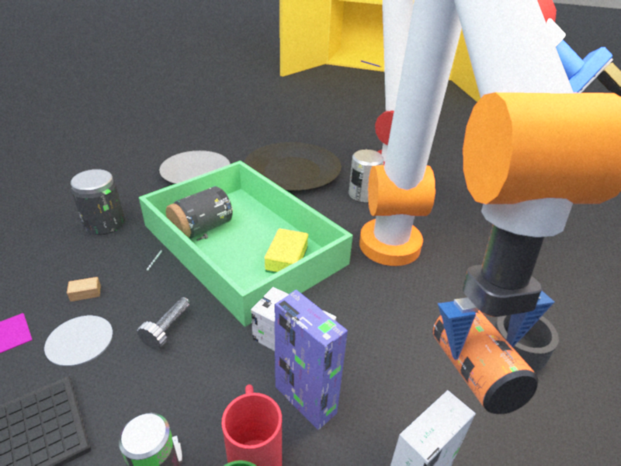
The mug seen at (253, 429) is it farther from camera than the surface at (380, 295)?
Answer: no
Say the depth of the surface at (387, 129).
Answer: 45.2 in
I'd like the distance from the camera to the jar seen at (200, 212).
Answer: 37.0 in
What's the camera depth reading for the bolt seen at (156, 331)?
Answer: 28.6 in
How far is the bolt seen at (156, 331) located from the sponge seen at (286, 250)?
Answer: 11.4 in
